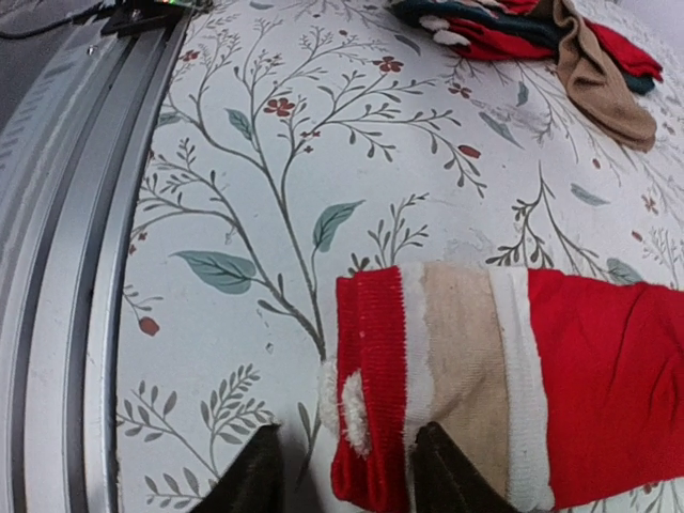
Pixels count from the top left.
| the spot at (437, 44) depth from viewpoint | 0.220 metres. |
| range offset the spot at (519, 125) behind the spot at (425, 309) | 0.074 metres. |
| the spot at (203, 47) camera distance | 0.206 metres. |
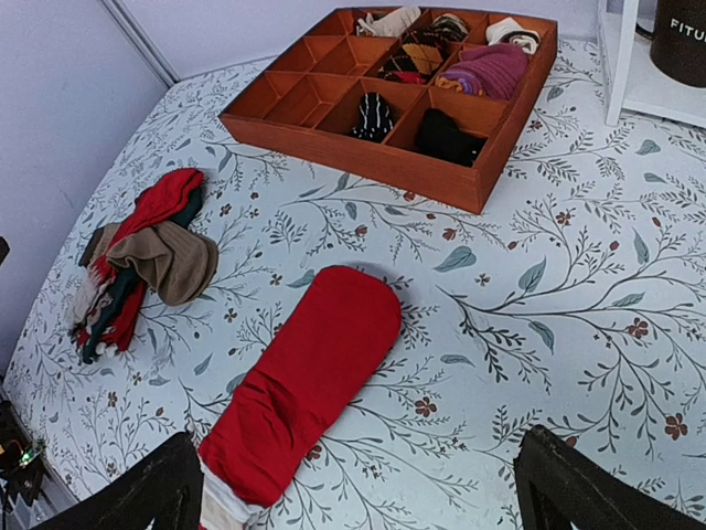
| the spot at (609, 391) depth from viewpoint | 0.199 metres. |
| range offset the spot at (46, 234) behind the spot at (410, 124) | 0.221 metres. |
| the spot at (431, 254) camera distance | 0.295 metres. |
